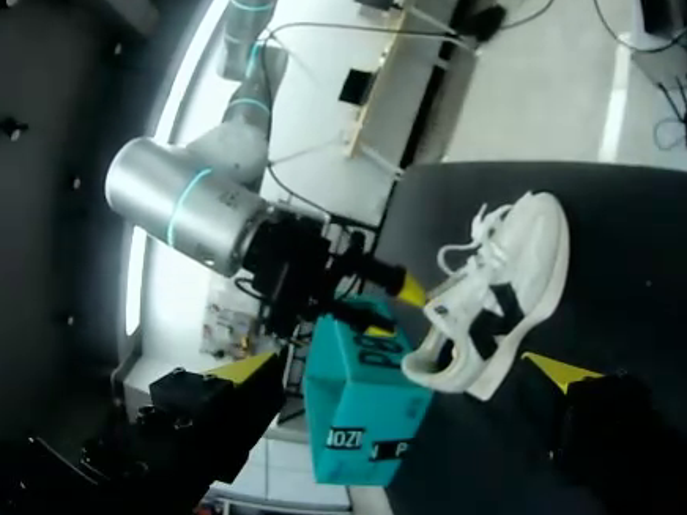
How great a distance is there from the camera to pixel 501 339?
343 millimetres

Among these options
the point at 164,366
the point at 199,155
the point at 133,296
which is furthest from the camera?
the point at 164,366

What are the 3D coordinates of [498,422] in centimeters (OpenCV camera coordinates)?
(19.0, 22.0, 35.9)

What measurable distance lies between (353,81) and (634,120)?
239.7cm

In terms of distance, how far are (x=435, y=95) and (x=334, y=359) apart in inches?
123.37

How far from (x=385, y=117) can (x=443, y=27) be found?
1099 mm

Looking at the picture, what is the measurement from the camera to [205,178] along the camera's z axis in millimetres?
323

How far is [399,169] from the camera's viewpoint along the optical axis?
3104mm

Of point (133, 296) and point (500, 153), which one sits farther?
point (133, 296)

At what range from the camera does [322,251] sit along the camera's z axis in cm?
35.1

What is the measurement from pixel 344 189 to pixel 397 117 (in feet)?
3.064

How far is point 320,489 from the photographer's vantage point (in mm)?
2650

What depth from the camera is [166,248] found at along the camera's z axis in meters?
3.225

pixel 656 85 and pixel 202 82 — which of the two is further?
pixel 202 82

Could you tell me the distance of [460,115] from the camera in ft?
7.984

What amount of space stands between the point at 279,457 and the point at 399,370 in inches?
122.83

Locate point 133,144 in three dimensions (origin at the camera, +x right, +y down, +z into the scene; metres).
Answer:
(-0.246, -0.119, 0.309)

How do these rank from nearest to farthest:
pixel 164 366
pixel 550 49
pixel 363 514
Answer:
1. pixel 550 49
2. pixel 363 514
3. pixel 164 366

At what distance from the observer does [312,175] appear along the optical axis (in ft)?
10.328

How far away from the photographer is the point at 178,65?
2340mm

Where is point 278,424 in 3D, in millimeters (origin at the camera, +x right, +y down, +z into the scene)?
(-782, 1837, 3319)

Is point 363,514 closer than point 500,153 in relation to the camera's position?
No

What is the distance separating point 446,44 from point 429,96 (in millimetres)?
675
